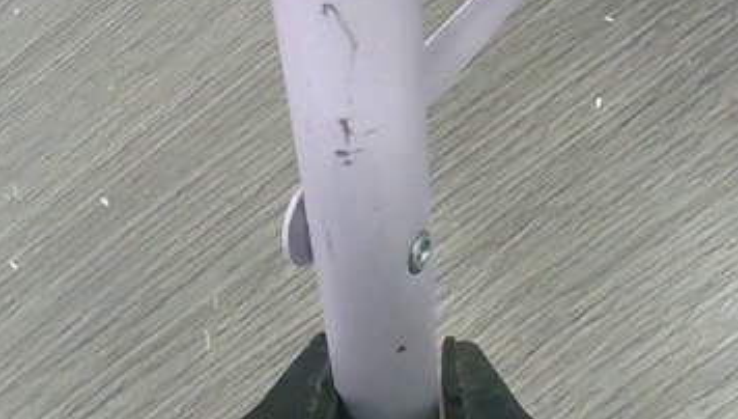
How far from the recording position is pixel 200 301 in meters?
0.251

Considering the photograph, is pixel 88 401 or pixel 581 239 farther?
pixel 88 401

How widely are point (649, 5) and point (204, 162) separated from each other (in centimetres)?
13.1

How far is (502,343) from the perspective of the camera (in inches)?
8.77

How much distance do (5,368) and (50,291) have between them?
0.085ft

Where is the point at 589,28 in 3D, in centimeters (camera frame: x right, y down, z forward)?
(5.9, -4.8, 23.9)

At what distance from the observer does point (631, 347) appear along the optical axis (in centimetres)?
21.3

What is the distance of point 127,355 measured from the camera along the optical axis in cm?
25.4

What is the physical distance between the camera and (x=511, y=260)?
0.228m

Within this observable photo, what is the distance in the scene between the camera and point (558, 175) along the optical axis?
9.07 inches

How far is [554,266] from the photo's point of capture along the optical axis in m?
0.224

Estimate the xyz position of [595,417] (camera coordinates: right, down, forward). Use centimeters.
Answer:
(5.5, 5.0, 21.1)

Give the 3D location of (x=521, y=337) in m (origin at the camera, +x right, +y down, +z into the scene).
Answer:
(0.038, 0.032, 0.222)

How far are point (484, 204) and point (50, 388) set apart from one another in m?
0.134

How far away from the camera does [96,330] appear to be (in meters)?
0.259

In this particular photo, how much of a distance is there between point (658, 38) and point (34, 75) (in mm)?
190

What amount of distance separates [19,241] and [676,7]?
0.659ft

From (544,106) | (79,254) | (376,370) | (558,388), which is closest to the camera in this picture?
(376,370)

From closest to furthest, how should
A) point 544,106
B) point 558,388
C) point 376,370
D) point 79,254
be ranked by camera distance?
point 376,370, point 558,388, point 544,106, point 79,254

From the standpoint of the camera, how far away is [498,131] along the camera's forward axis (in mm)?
238

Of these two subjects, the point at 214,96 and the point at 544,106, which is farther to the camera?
the point at 214,96

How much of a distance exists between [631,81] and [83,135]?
162mm

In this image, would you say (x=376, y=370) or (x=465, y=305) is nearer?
(x=376, y=370)
